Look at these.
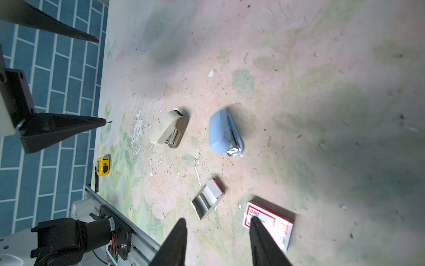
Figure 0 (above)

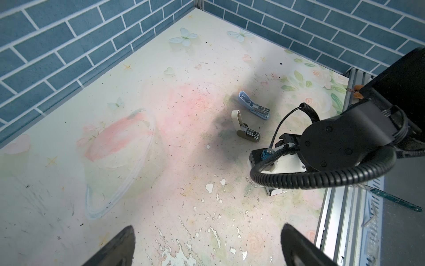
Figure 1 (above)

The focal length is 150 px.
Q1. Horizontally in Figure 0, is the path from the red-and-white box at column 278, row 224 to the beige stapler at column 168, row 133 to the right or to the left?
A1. Left.

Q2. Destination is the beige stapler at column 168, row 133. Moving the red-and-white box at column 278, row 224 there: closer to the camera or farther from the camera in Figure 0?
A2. Farther.

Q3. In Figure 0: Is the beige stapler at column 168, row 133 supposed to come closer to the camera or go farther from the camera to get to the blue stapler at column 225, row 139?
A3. Closer.

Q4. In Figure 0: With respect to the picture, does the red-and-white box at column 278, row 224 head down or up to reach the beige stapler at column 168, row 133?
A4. Up.

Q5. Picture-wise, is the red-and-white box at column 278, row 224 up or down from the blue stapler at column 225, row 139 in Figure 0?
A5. Down.

